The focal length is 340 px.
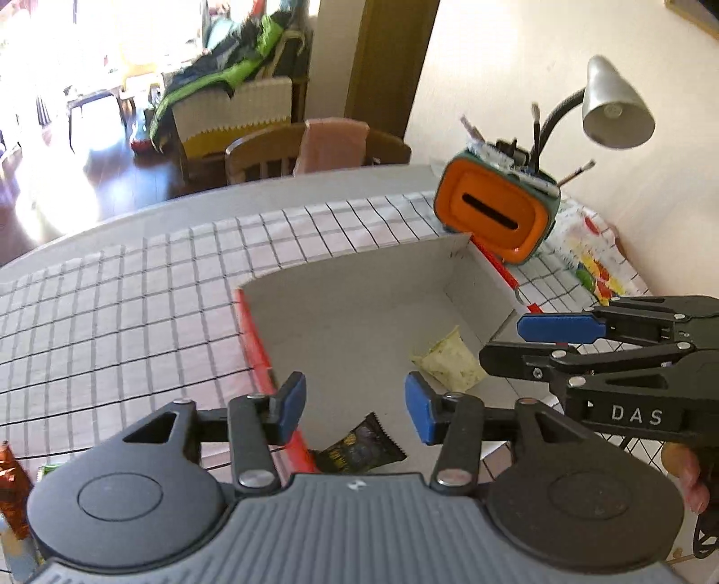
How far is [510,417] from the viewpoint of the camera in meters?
0.088

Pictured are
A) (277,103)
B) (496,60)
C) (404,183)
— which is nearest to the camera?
(404,183)

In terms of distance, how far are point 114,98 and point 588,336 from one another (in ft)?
12.920

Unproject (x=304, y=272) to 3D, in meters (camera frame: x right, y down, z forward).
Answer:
(-0.049, -0.025, 0.311)

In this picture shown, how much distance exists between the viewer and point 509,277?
34.5cm

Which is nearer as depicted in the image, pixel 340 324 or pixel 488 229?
pixel 340 324

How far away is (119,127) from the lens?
2.369 metres

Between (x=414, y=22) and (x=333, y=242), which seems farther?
(x=414, y=22)

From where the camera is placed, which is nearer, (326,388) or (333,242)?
(326,388)

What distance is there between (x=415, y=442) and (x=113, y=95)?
351.6 cm

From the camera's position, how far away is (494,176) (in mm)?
441

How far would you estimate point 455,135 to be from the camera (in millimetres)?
1002

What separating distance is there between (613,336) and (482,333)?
251 millimetres

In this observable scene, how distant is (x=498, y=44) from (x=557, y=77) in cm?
22.3

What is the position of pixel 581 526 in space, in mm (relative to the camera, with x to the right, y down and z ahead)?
(39, 39, 38)

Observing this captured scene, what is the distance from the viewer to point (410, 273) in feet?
1.268

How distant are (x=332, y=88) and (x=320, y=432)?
215.8 centimetres

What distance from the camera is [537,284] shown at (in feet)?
1.684

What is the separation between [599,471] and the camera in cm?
5.1

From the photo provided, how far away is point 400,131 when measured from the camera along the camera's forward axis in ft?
8.129

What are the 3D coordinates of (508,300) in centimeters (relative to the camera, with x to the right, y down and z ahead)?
(17.0, 0.1, 35.2)

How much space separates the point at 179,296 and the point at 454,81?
104.1cm

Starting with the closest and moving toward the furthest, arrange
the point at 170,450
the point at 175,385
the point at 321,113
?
the point at 170,450
the point at 175,385
the point at 321,113
